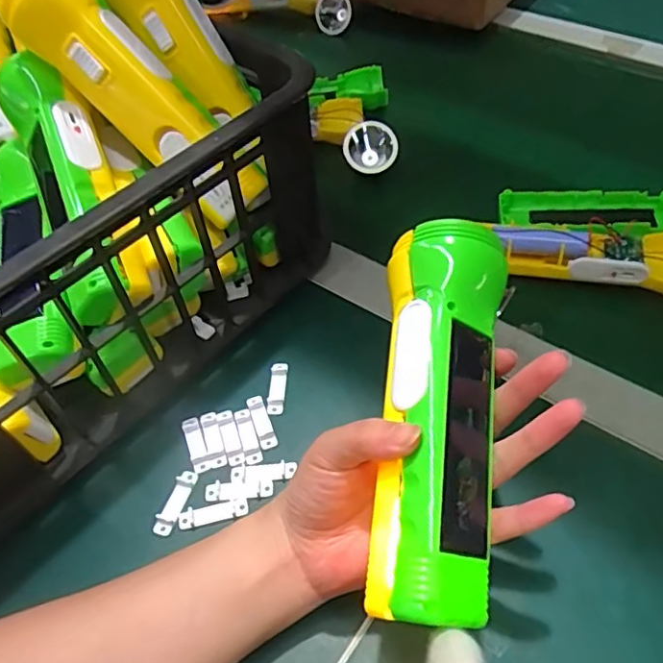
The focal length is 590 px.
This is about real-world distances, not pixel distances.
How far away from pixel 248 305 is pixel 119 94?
0.145 metres

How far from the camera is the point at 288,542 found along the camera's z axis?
10.37 inches

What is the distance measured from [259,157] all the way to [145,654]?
0.255m

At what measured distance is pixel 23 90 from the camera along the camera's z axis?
35.3 centimetres

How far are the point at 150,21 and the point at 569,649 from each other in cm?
39.9

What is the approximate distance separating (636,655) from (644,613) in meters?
0.020

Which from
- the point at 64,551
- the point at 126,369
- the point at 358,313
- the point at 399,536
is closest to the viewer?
the point at 399,536

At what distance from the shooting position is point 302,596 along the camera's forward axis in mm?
259

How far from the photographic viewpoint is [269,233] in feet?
1.295

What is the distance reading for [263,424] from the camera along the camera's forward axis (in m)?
0.348

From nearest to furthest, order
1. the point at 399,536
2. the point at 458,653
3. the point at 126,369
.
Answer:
the point at 458,653 → the point at 399,536 → the point at 126,369

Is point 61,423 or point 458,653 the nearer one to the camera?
point 458,653

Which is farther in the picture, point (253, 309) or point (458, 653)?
point (253, 309)

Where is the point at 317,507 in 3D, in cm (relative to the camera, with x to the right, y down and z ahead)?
(-0.6, 7.6, 25.1)

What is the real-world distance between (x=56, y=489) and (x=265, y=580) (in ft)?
0.471

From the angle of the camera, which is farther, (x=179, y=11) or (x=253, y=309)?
(x=253, y=309)

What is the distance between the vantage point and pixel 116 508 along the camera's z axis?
31.9cm

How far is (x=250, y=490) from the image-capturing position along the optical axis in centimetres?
32.3

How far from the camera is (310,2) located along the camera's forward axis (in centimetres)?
70.2

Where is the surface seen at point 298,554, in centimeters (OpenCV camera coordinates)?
(-1.5, 10.0, 26.0)

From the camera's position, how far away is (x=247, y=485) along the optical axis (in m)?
0.324

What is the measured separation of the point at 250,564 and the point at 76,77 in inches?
10.96

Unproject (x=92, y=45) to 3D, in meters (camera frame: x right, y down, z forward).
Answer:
(-0.128, -0.154, 0.325)
